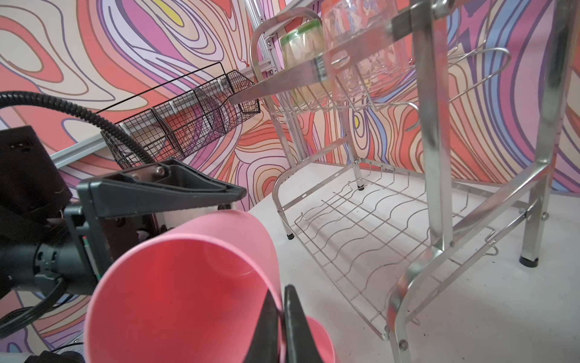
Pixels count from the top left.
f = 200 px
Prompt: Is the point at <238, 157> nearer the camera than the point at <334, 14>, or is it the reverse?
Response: point at <334, 14>

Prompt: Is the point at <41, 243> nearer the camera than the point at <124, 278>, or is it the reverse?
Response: point at <124, 278>

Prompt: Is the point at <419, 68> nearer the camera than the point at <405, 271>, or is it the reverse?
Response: point at <419, 68>

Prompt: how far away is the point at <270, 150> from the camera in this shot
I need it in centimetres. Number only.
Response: 79.2

